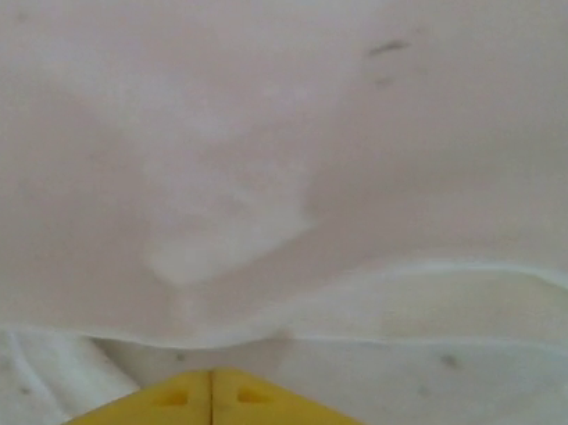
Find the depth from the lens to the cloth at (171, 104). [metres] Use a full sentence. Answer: From the viewpoint of this photo, the cloth at (171, 104) is 0.11 meters away.
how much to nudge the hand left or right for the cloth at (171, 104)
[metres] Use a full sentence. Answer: Relative to the jaws, the side-to-side position of the cloth at (171, 104) is 0.01 meters to the left.
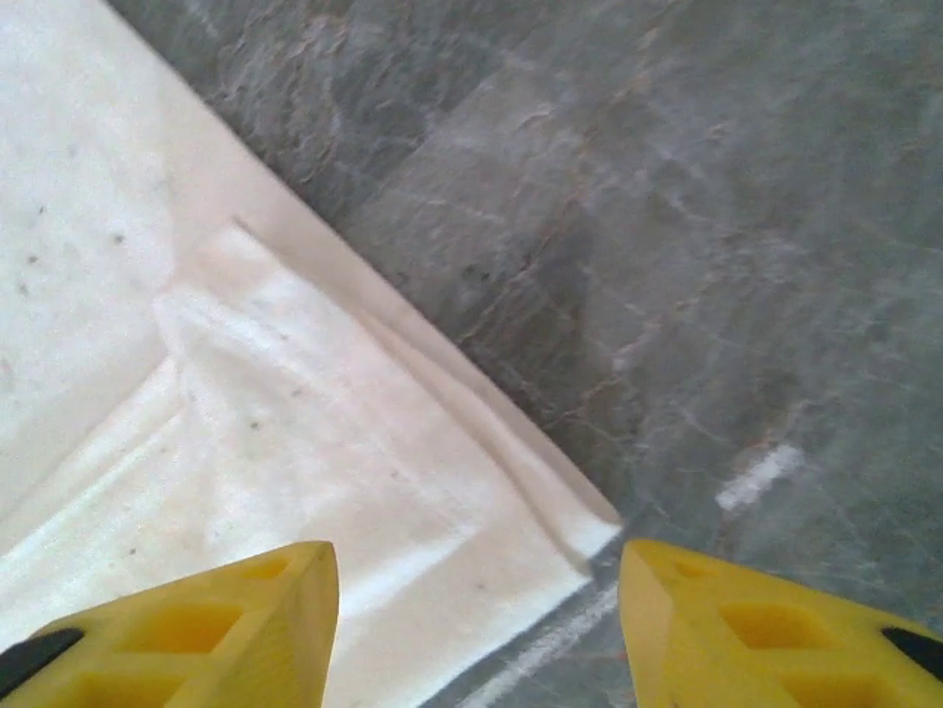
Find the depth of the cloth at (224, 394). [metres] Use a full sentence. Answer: From the viewpoint of this photo, the cloth at (224, 394) is 0.15 meters away.
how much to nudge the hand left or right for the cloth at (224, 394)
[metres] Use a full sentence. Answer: Relative to the jaws, the side-to-side position of the cloth at (224, 394) is 0.06 meters to the left.
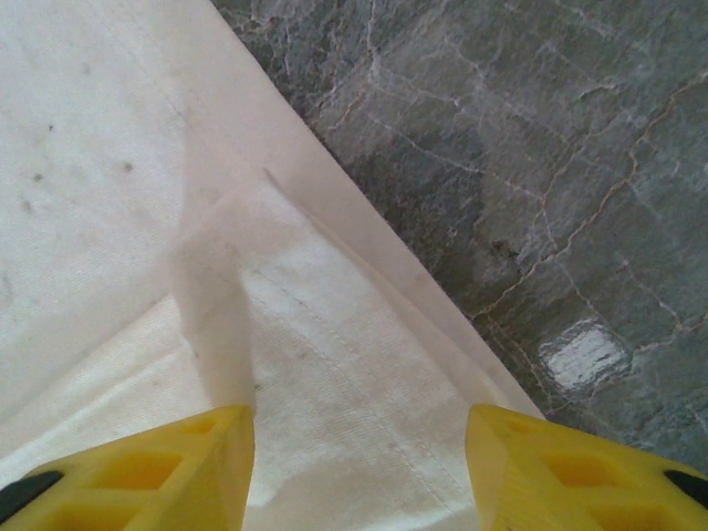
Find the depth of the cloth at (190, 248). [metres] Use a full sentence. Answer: From the viewpoint of this photo, the cloth at (190, 248) is 0.10 meters away.
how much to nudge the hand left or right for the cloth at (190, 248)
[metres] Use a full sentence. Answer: Relative to the jaws, the side-to-side position of the cloth at (190, 248) is 0.04 meters to the left.
